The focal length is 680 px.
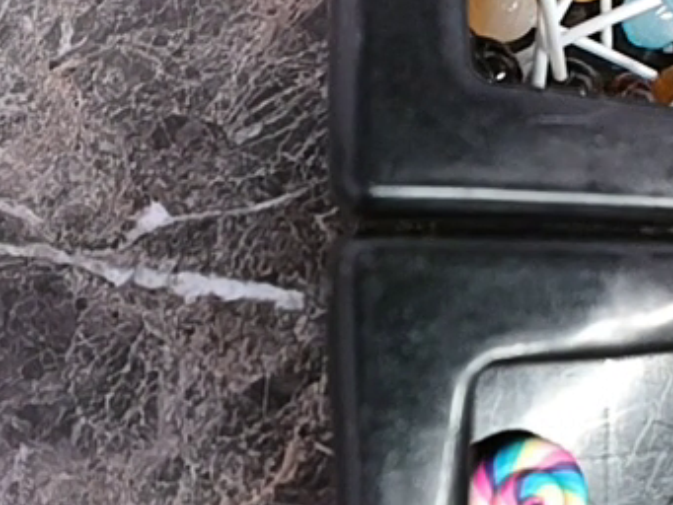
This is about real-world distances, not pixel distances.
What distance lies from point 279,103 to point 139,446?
8.9 cm

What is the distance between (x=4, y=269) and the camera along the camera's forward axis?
0.527 ft

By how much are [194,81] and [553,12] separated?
8.6 cm

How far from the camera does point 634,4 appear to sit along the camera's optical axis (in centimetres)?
12.4

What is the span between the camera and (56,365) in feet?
0.520

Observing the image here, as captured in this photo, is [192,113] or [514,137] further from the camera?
[192,113]

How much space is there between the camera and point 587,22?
0.408 ft

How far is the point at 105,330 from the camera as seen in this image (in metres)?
0.158

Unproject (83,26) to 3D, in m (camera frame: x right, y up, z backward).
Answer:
(-0.066, 0.060, -0.164)

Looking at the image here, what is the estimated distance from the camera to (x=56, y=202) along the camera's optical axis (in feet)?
0.528

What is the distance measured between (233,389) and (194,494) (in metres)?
0.028

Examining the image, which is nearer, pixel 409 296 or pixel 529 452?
pixel 409 296

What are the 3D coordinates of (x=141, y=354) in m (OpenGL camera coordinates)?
(-0.047, -0.024, -0.158)

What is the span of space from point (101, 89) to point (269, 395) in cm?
8.7

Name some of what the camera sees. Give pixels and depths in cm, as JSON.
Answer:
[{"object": "tray wall", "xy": [565, 158], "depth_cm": 4.8}]

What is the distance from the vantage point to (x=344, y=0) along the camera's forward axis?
0.049 meters

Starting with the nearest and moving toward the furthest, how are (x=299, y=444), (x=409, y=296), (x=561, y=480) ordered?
(x=409, y=296) < (x=561, y=480) < (x=299, y=444)

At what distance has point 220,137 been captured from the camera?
0.160 metres
